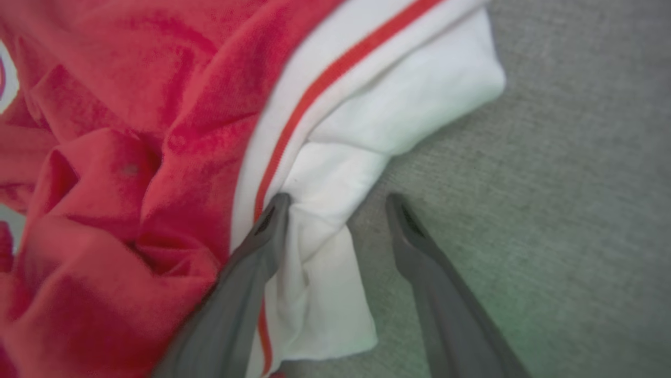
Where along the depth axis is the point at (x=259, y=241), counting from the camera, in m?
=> The point at (x=259, y=241) sits about 0.083 m away.
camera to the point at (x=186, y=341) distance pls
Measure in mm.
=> 57 mm from the camera.
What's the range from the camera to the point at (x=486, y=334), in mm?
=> Looks like 57 mm.
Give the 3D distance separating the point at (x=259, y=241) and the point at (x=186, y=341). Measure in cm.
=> They're about 3.3 cm apart.
